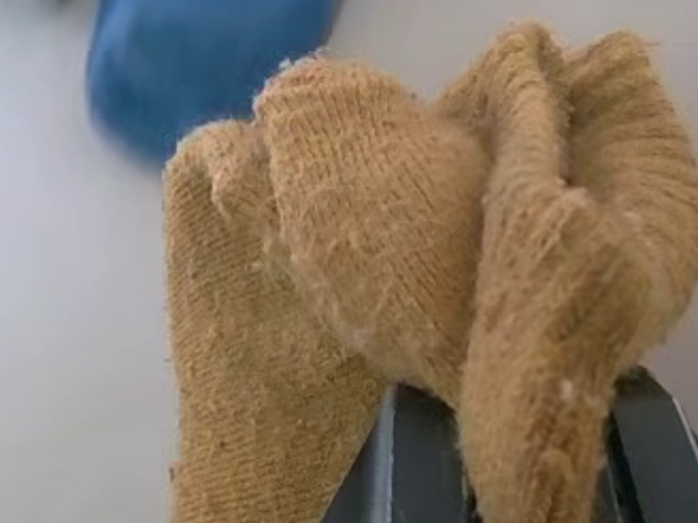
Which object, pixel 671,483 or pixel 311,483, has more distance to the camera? Pixel 311,483
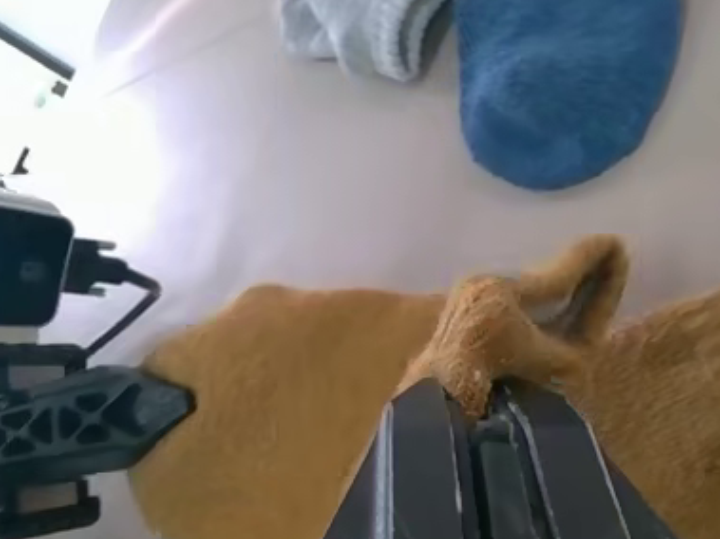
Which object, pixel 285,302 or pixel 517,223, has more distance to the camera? Pixel 517,223
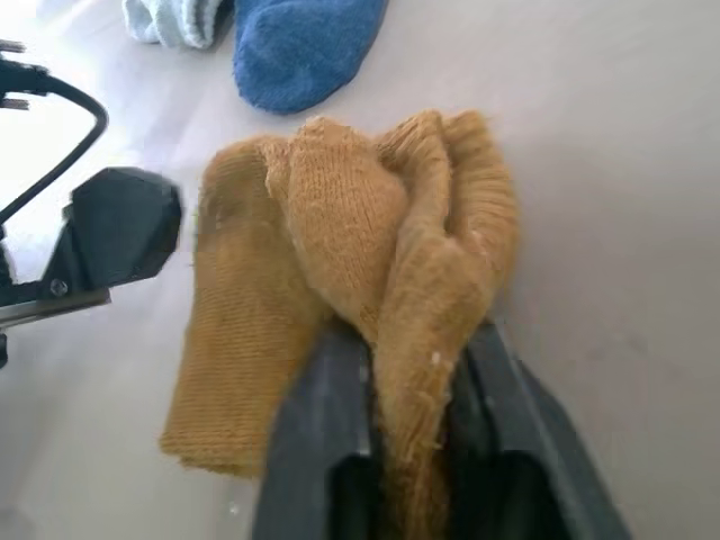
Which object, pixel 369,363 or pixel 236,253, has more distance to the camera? Pixel 236,253
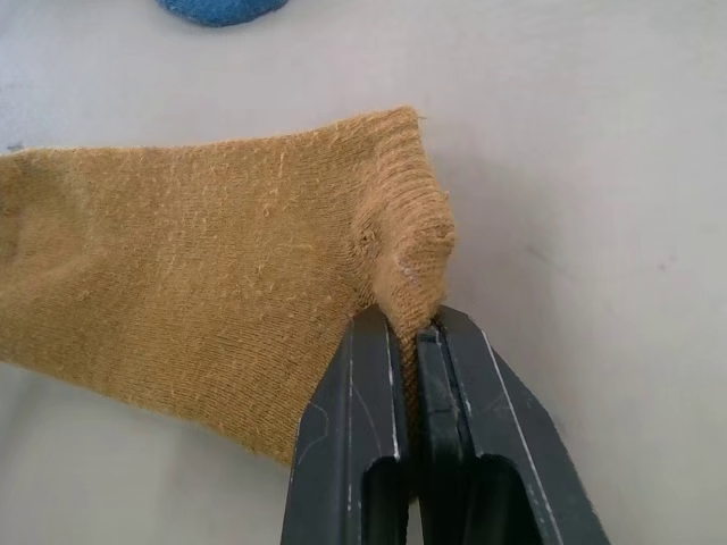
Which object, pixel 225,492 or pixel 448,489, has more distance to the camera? Pixel 225,492
